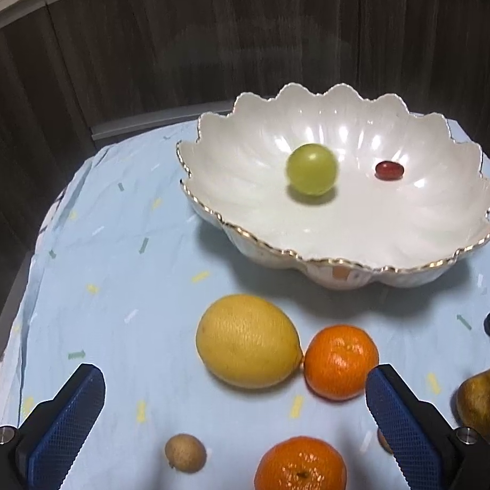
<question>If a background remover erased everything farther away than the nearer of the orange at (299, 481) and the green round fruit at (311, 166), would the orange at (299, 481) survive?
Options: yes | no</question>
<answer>yes</answer>
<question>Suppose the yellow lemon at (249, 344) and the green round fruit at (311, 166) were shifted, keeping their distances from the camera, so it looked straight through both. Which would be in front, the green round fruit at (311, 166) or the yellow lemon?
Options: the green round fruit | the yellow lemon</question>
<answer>the yellow lemon</answer>
